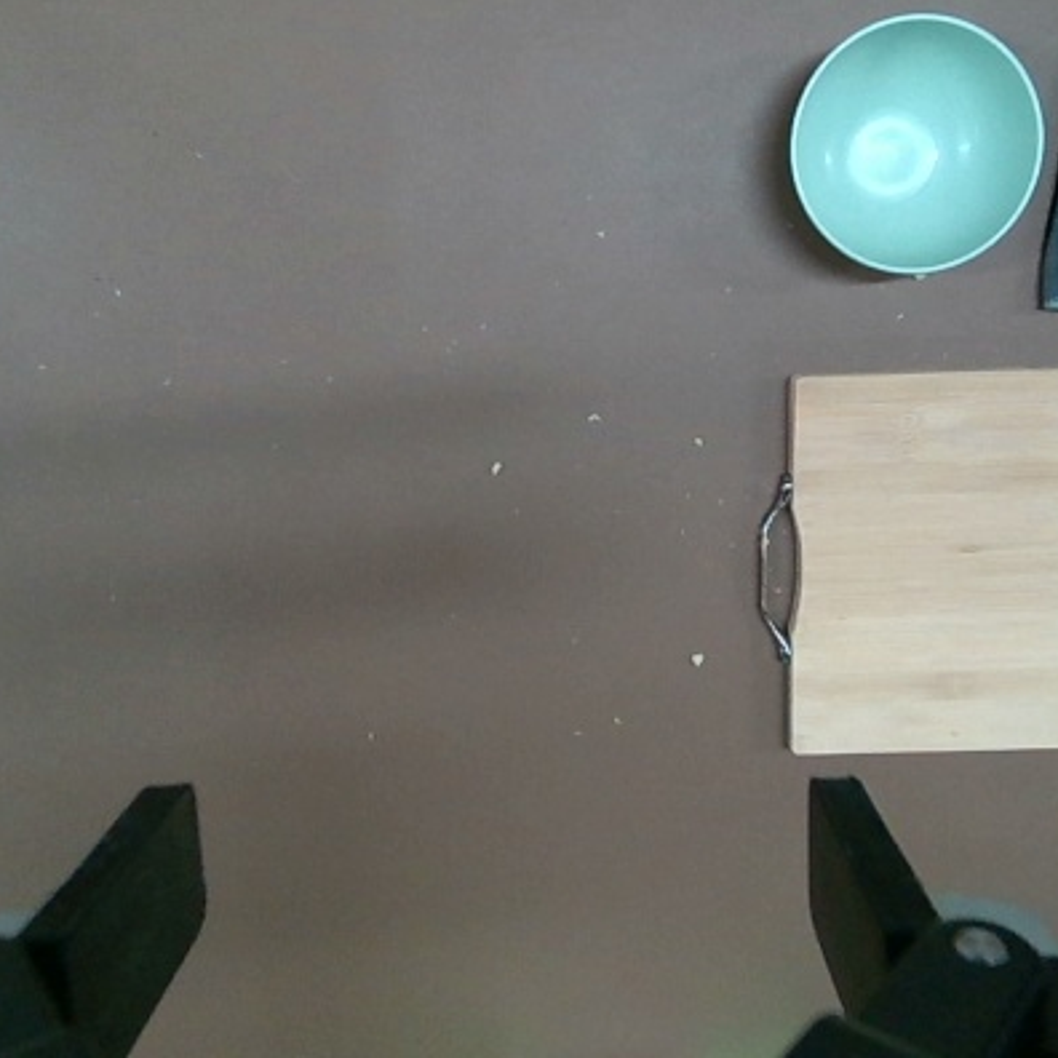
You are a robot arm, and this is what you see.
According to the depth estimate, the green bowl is 0.58 metres from the camera.
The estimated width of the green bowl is 0.13 metres.
